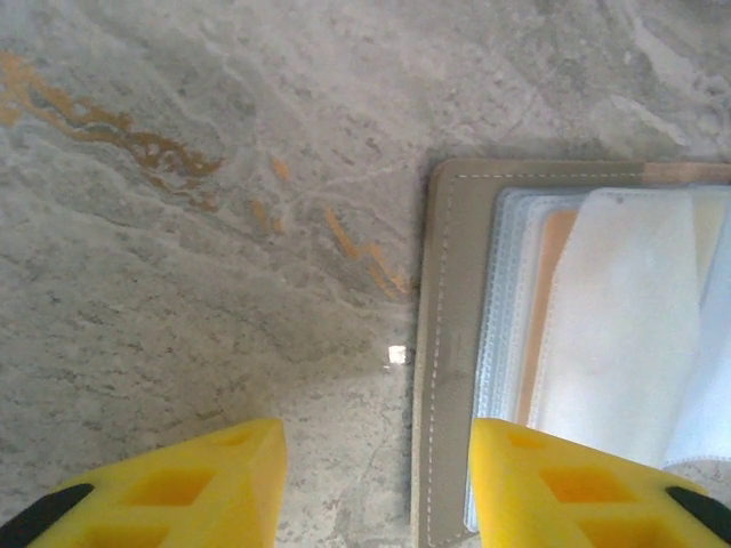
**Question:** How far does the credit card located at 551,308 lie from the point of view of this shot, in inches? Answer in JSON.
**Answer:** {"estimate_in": 4.4}

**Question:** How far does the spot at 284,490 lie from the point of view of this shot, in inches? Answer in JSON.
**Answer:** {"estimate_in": 4.2}

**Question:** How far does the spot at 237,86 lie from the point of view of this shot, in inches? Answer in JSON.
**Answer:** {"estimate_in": 3.1}

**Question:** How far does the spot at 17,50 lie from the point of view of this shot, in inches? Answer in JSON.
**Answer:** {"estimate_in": 2.6}

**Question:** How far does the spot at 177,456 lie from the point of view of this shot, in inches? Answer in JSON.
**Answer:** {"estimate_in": 2.9}

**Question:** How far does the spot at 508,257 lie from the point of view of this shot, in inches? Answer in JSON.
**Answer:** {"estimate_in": 4.3}

